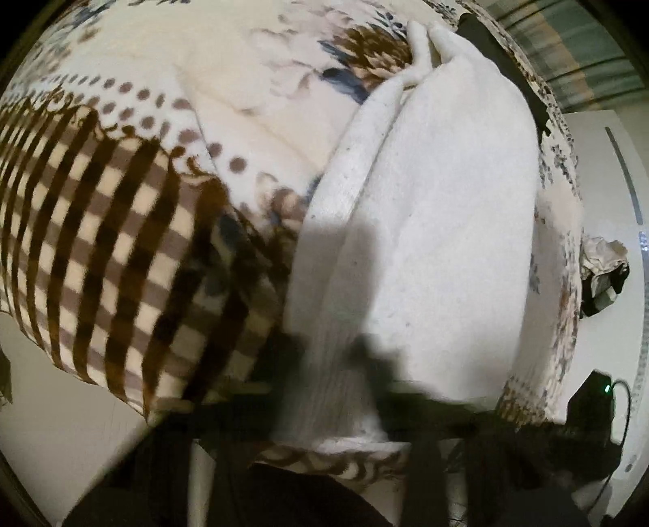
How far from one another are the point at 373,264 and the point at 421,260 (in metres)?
0.039

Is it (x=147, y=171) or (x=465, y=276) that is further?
(x=465, y=276)

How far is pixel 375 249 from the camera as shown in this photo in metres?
0.129

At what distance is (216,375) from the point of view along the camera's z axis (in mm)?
119

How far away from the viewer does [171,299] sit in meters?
0.111

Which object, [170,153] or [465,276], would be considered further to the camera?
[465,276]

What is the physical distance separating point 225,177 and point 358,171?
0.243 feet

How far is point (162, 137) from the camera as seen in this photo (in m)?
0.098

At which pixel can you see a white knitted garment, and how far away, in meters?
(446,211), 0.154 meters

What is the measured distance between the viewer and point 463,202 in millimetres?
160

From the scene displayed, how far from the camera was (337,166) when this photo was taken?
12.9 centimetres

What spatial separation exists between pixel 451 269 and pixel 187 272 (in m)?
0.165

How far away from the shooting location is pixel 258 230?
12.8cm

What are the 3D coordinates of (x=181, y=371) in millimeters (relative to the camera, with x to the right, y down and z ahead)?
(-78, 52, 112)

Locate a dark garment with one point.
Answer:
[503,61]

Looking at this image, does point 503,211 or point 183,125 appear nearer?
point 183,125

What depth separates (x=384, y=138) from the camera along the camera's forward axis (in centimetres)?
13.6

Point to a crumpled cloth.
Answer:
[604, 271]

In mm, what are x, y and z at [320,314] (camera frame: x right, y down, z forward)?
(-2, 18, 122)

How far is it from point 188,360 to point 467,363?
0.202 meters

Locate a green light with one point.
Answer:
[607,388]
